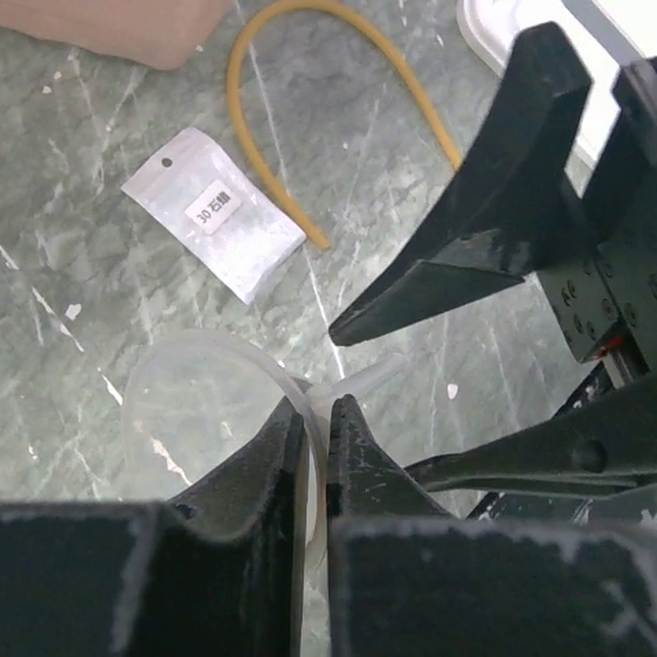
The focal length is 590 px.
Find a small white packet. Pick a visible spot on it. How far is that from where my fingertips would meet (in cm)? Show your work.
Where the fingertips would meet: pixel (324, 401), depth ≈ 14.9 cm
Small white packet: pixel (186, 185), depth ≈ 33.7 cm
Forward = object depth - fingertip depth = 33.7 - 14.9 = 18.8 cm
Right of the fingertips ≈ -8.7 cm
Down from the fingertips ≈ -10.1 cm
Straight-line distance = sqrt(forward^2 + right^2 + down^2) = sqrt(18.8^2 + (-8.7)^2 + (-10.1)^2) = 23.0 cm
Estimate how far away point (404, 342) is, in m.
0.397
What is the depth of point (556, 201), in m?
0.168
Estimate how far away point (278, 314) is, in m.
0.360
